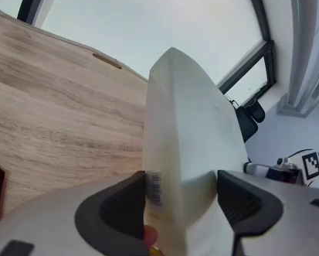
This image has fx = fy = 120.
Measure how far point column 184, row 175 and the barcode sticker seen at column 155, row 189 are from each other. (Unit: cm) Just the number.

2.6

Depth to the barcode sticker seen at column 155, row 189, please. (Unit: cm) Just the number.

8.7

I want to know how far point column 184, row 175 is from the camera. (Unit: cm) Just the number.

8.0

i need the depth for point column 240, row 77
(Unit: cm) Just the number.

102.6

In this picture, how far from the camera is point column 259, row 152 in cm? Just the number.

203.6

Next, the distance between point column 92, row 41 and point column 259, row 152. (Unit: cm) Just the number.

325.0

